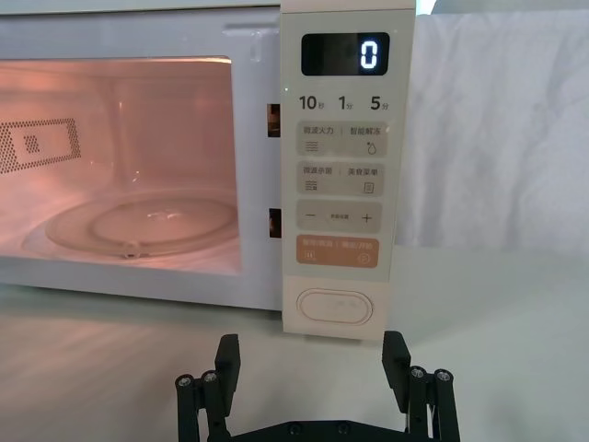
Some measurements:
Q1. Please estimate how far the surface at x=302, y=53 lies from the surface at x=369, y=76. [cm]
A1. 4.4 centimetres

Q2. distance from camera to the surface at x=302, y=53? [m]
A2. 0.223 metres

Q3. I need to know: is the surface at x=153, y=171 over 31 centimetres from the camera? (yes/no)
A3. yes

